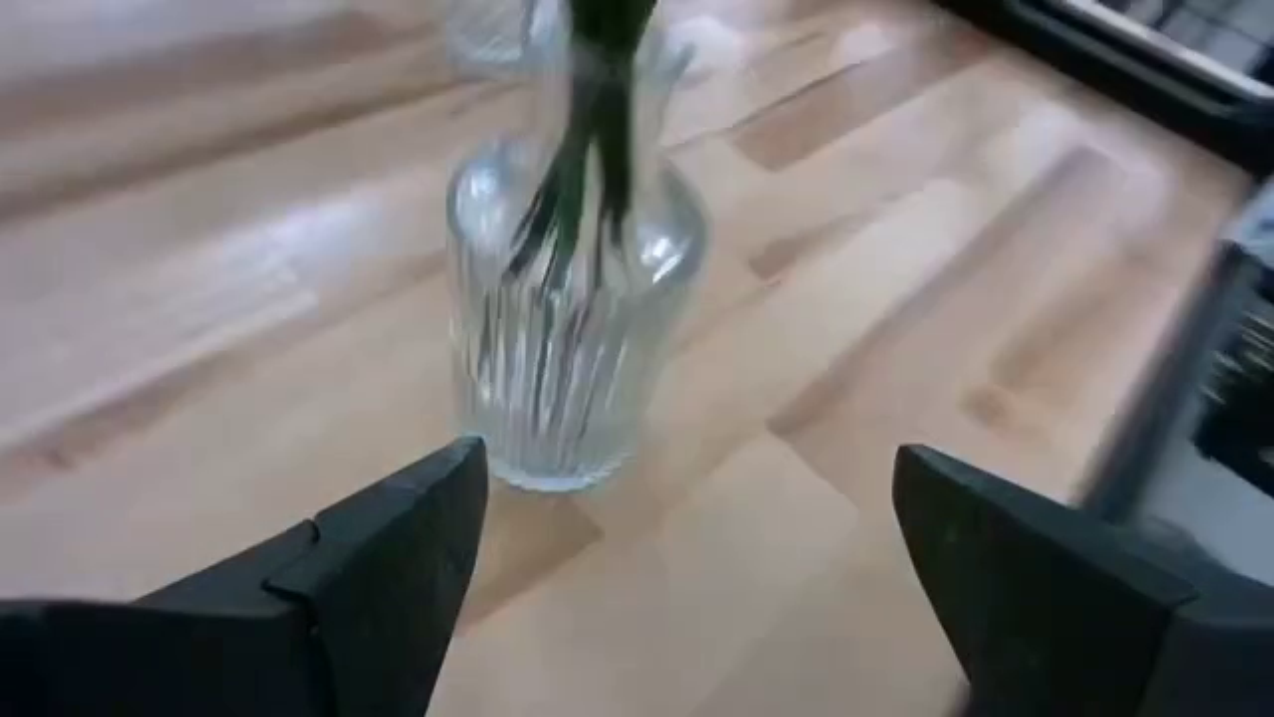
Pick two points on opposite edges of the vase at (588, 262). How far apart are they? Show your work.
True span ≈ 6.2 cm
Endpoints: (448, 270), (703, 256)
Span in the image = √((703 - 448)² + (270 - 256)²) = 255 px
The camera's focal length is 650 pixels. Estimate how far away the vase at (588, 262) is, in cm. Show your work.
Distance = focal length · true span / span in the image = 650 · 6.2 / 255 = 15.8 cm
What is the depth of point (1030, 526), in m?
0.076
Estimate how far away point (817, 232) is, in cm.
30.1
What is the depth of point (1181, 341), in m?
0.307
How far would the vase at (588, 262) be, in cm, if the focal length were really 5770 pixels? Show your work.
Distance = focal length · true span / span in the image = 5770 · 6.2 / 255 = 140.3 cm
